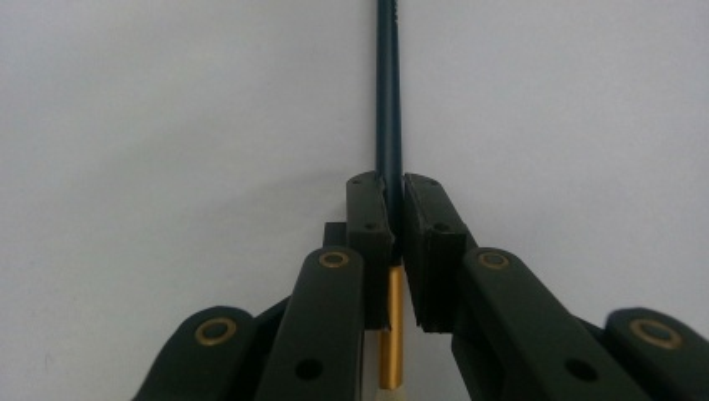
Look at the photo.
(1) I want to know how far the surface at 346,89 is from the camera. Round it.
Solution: Its depth is about 11 centimeters.
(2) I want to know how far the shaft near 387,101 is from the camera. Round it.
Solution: Its depth is about 11 centimeters.
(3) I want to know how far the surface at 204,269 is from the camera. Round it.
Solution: Its depth is about 11 centimeters.
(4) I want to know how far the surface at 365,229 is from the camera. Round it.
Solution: Its depth is about 8 centimeters.
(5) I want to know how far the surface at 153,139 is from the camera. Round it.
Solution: Its depth is about 11 centimeters.
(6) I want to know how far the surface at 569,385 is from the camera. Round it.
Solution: Its depth is about 5 centimeters.
